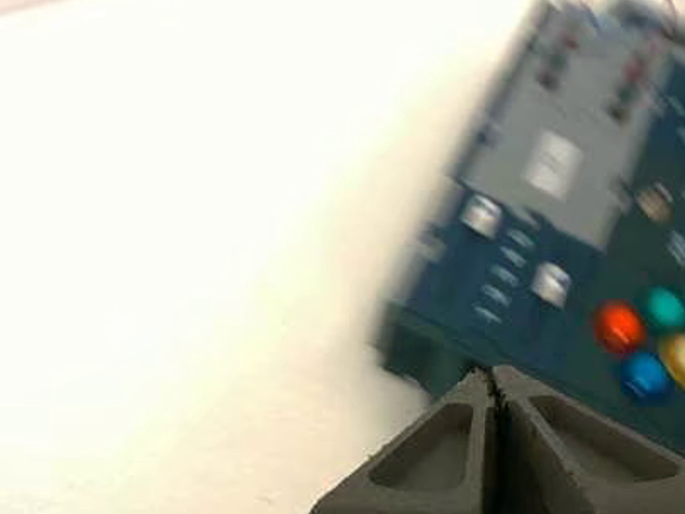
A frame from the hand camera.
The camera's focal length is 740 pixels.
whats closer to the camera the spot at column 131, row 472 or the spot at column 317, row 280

spot at column 131, row 472

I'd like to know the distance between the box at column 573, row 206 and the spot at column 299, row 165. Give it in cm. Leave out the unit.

21.9

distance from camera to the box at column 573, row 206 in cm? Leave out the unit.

48.3

